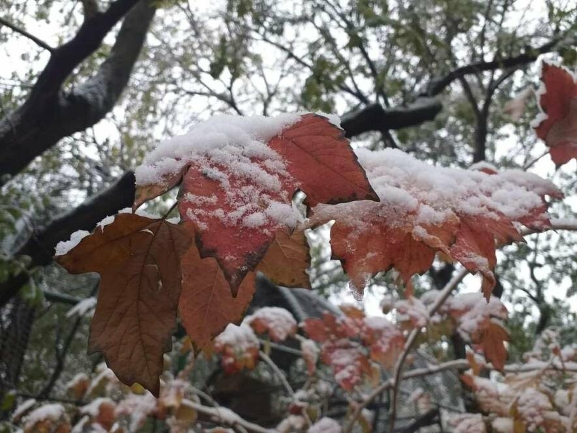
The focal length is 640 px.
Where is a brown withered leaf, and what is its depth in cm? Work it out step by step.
Location: (133, 293)
Edges: (131, 214), (136, 381)
Apparent span = √((136 − 131)² + (381 − 214)²) = 167 px
True span ≈ 10.5 cm
Depth = focal length × true span / apparent span = 640 × 10.5 / 167 = 40.2 cm
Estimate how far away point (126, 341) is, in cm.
39.8
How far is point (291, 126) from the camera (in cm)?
41.0
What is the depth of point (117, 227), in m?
0.405
